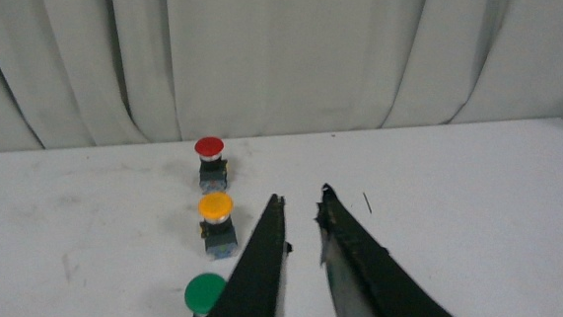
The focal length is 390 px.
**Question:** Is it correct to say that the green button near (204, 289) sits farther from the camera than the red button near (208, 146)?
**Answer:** No.

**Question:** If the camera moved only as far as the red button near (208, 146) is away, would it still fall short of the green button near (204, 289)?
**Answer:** No.

